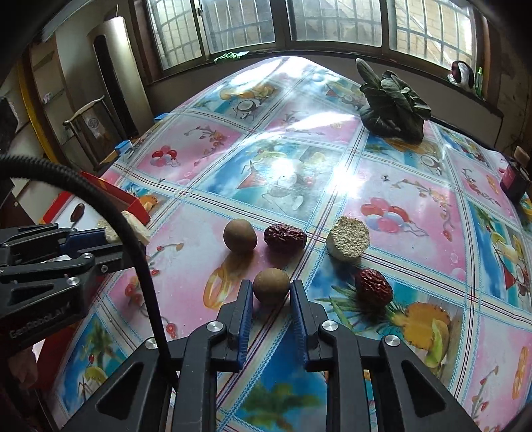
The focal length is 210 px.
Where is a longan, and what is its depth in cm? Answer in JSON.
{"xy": [271, 286], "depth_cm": 11.4}
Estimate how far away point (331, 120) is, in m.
0.286
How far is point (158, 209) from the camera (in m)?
0.201
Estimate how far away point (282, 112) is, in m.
0.292
